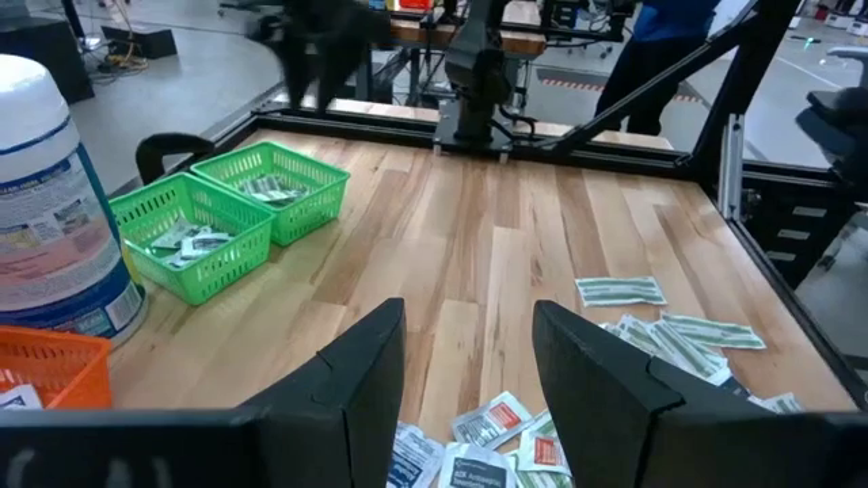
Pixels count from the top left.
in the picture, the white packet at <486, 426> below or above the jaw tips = below
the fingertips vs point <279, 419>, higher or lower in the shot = higher
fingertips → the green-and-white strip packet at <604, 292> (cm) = 39
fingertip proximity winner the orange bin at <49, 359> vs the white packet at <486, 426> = white packet
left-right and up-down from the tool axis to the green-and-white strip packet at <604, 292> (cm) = 17 to the right, 15 down
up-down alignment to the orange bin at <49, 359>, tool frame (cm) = 13 down
